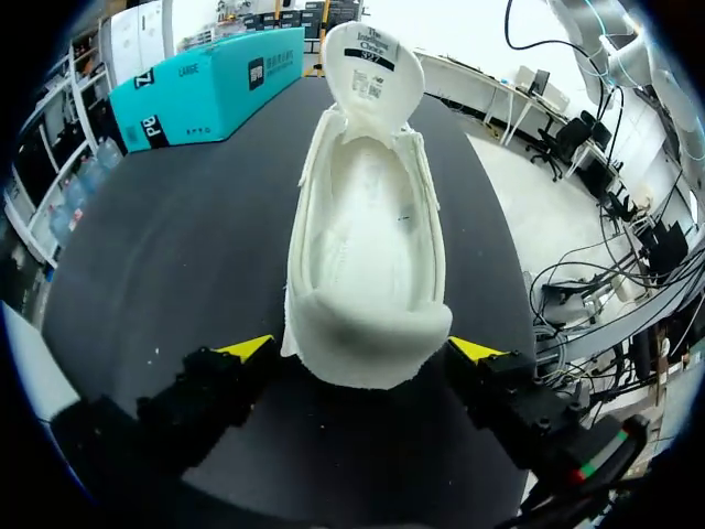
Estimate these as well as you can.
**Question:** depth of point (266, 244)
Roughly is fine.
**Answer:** 19 cm

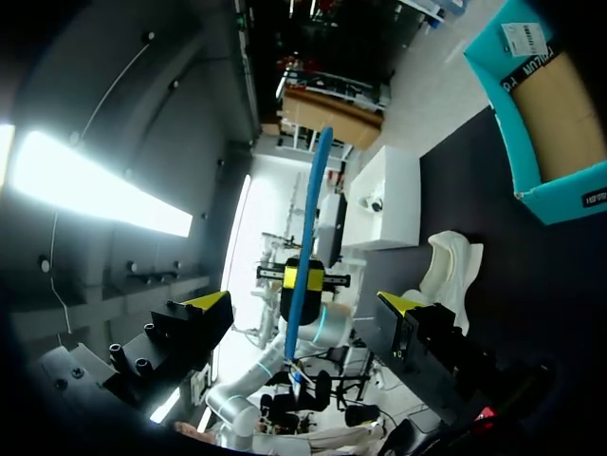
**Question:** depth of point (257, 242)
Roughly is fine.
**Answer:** 483 cm

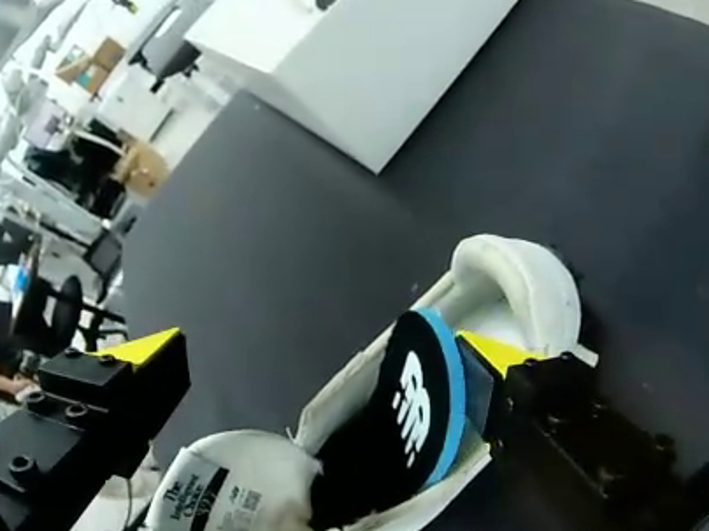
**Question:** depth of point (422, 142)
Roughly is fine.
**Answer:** 31 cm

